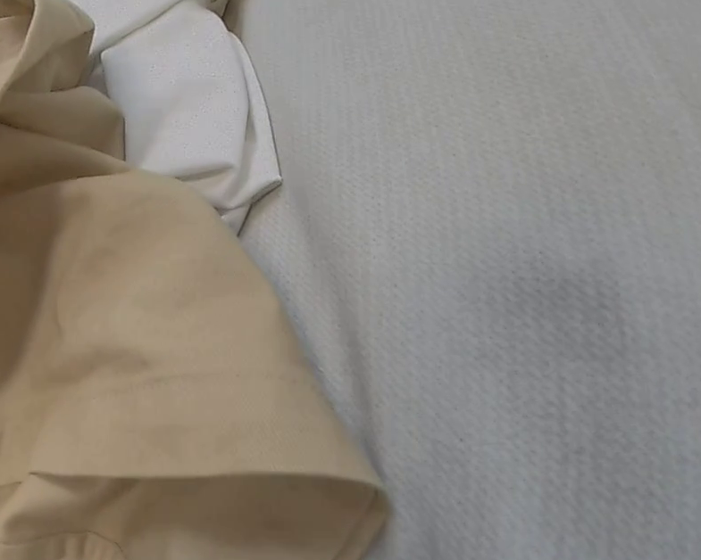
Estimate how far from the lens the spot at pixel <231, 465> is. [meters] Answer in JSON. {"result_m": 0.080}
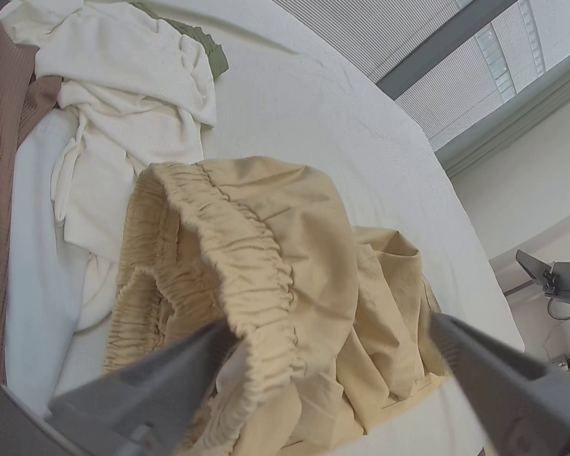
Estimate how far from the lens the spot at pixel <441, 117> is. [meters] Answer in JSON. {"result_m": 1.351}
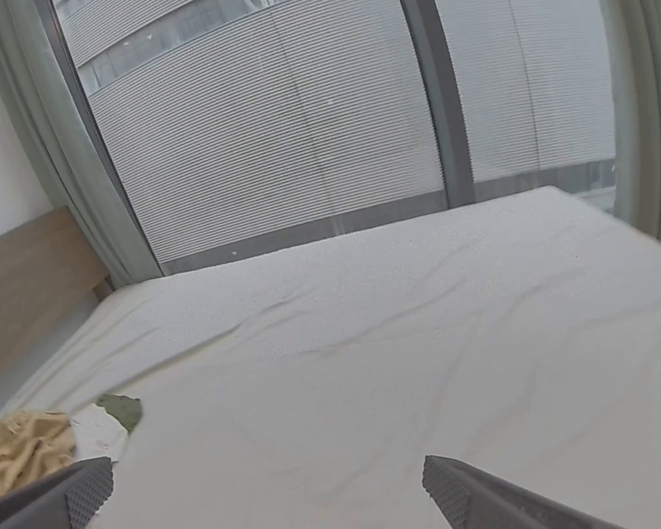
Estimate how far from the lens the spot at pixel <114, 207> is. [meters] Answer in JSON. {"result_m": 1.238}
